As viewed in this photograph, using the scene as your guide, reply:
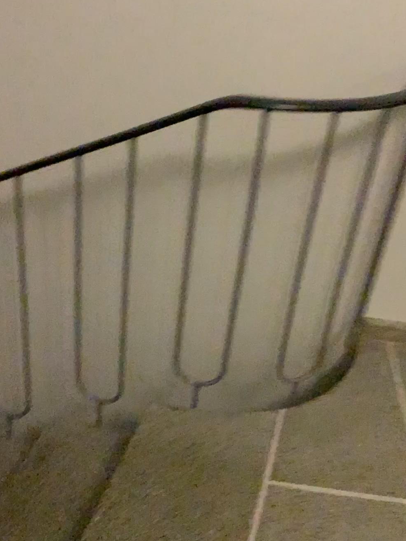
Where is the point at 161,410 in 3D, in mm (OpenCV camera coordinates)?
(-117, 395, 1848)

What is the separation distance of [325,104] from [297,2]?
11.2 inches

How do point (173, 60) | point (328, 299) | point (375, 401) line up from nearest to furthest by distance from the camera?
point (173, 60) < point (375, 401) < point (328, 299)

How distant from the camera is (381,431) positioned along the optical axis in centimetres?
188

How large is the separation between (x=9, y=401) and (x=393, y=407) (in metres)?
1.46

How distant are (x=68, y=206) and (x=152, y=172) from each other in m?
0.31

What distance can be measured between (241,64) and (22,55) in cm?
63

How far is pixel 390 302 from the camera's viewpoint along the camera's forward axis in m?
2.23

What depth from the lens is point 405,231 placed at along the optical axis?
2.07 meters

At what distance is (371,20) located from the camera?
5.71 ft

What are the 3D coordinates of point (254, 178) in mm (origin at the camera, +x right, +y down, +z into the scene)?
(137, -246, 1757)

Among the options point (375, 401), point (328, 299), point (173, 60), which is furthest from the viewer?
point (328, 299)

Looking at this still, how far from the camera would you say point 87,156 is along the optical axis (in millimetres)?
2049

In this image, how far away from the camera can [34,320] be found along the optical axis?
2.38m

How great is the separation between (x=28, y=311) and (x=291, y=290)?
95cm

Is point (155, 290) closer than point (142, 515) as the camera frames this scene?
No

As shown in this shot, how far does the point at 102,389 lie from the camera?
8.16 ft

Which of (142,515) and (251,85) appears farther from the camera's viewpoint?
(251,85)

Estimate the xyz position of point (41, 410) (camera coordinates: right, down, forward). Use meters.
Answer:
(-0.61, 0.52, 2.46)

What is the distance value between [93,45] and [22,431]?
1.25 meters

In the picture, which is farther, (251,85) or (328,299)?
(328,299)

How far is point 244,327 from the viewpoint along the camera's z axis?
2264 mm

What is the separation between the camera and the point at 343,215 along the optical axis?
80.7 inches
